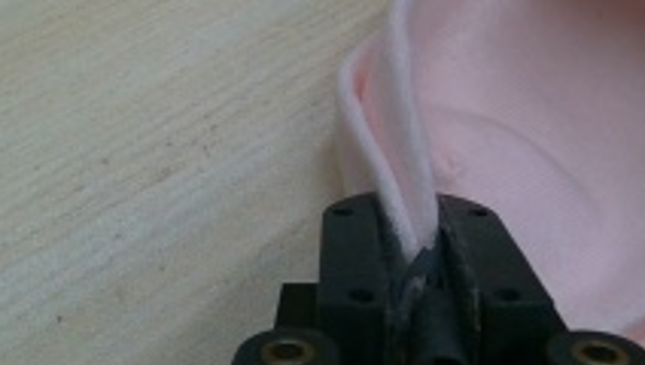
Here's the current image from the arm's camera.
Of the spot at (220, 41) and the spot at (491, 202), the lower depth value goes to the spot at (491, 202).
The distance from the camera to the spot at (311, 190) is 12 centimetres.
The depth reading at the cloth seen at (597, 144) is 12 centimetres.
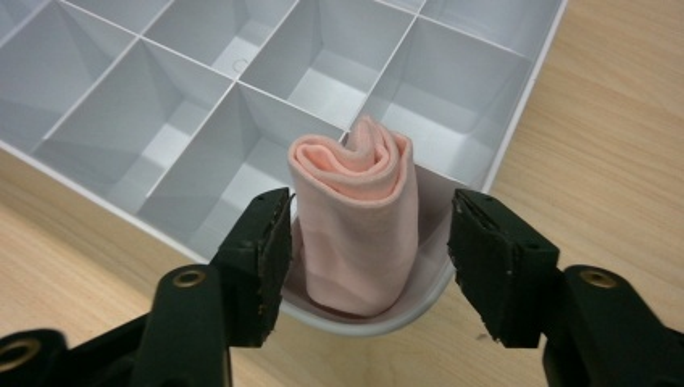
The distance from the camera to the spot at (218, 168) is 20 centimetres.
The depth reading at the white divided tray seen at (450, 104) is 22 centimetres.
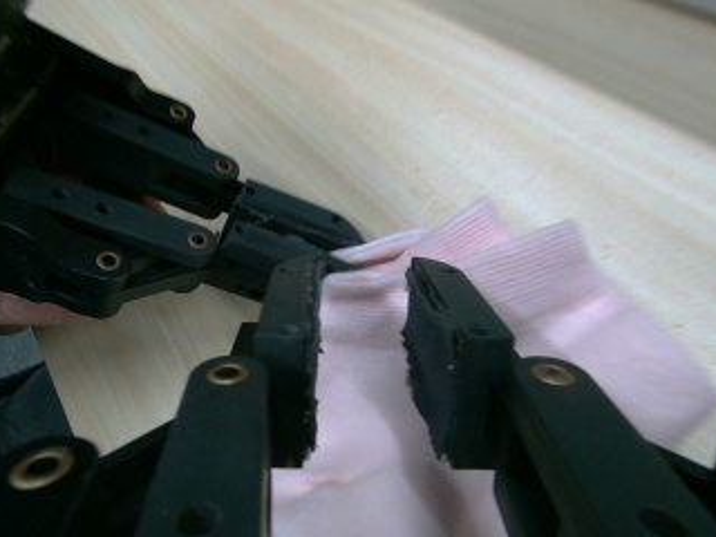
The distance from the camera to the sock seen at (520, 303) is 12 centimetres.
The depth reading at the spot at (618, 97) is 17 centimetres.
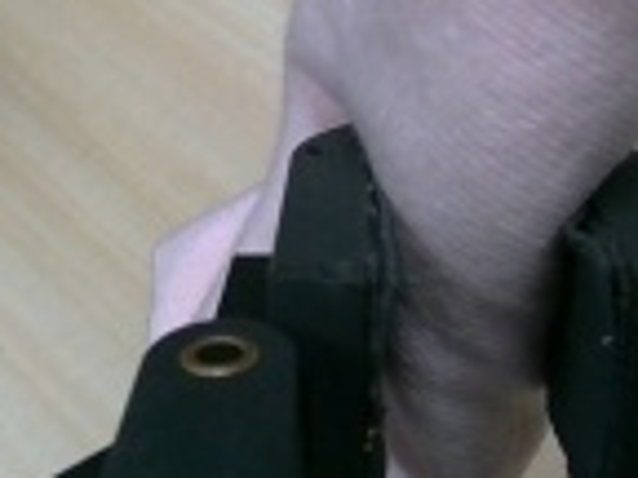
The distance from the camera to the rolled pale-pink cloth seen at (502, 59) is 8 centimetres.
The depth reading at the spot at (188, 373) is 7 centimetres.
